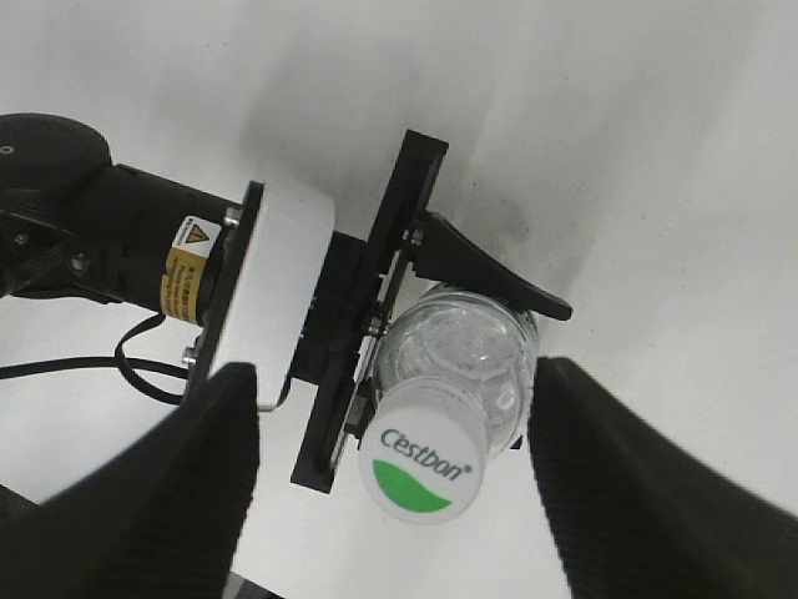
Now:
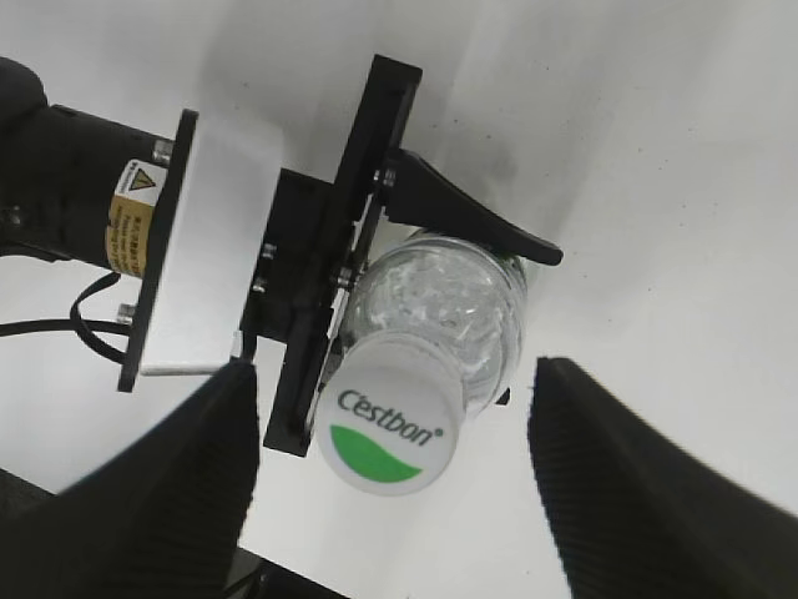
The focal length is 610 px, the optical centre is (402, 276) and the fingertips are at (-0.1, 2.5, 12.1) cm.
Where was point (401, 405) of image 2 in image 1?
[435, 443]
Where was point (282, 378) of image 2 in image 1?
[312, 418]
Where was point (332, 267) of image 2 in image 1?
[363, 317]
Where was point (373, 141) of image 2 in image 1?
[403, 204]
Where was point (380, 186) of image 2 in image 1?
[409, 245]
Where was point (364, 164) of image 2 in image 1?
[394, 224]
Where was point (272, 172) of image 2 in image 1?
[326, 236]
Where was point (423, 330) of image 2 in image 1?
[451, 376]
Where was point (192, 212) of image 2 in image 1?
[257, 268]
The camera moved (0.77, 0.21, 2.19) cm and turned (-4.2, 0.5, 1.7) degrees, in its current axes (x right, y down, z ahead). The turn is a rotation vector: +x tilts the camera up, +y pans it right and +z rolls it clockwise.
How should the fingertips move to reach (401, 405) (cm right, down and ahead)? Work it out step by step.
Same point in image 1: (435, 443)
Lens distortion: small
Without the rotation = (435, 443) rotated by (4.2, -0.5, -1.7) degrees = (433, 395)
Shift in x = 433 - 401 = 32 px
Pixels from centre = 433 - 402 = 31 px
Depth = (focal length · move right - pixels from centre · move ahead) / shift = (610 · 0.77 - 31 · 2.19) / 32 = (469.7 - 67.89) / 32 = 401.81 / 32 = 12.6 cm
Right of the camera = (x - centre x) · depth / focal length = (401 - 402) · 12.6 / 610 = 0.0 cm
Down from the camera = (y - centre y) · depth / focal length = (405 - 276) · 12.6 / 610 = 2.7 cm
Offset = (right, down, depth) - fingertips = (0.0, 2.7, 12.6) - (-0.1, 2.5, 12.1) = (0.1, 0.2, 0.5) cm
Would closing now pinch that exact spot? yes
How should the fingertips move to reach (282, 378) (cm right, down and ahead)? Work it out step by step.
Same point in image 1: (312, 418)
Lens distortion: small
Without the rotation = (312, 418) rotated by (4.2, -0.5, -1.7) degrees = (311, 374)
Shift in x = 311 - 282 = 29 px
Pixels from centre = 311 - 402 = -91 px
Depth = (focal length · move right - pixels from centre · move ahead) / shift = (610 · 0.77 - (-91) · 2.19) / 29 = (469.7 - (-199.29)) / 29 = 668.99 / 29 = 23.1 cm
Right of the camera = (x - centre x) · depth / focal length = (282 - 402) · 23.1 / 610 = -4.5 cm
Down from the camera = (y - centre y) · depth / focal length = (378 - 276) · 23.1 / 610 = 3.9 cm
Offset = (right, down, depth) - fingertips = (-4.5, 3.9, 23.1) - (-0.1, 2.5, 12.1) = (-4.4, 1.4, 11.0) cm
Would closing now pinch that exact spot? no
